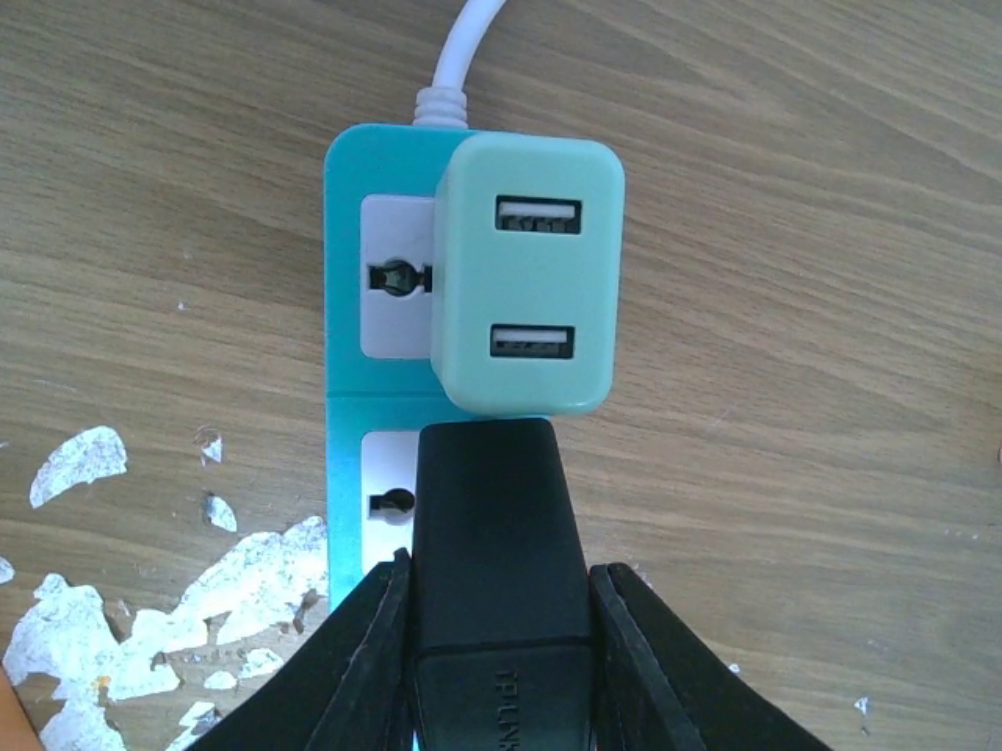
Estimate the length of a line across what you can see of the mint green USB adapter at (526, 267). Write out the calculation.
Actual span: about 3.9 cm
Opposite edges: (521, 413), (532, 136)
Apparent span = sqrt((532 - 521)^2 + (413 - 136)^2) = 277 px
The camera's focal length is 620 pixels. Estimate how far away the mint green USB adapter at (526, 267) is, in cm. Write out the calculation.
Distance = focal length * actual span / apparent span = 620 * 3.9 / 277 = 8.7 cm
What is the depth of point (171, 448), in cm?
15.5
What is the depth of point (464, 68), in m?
0.15
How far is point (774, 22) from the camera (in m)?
0.16
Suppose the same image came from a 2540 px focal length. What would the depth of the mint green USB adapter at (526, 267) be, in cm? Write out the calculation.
Distance = focal length * actual span / apparent span = 2540 * 3.9 / 277 = 35.8 cm
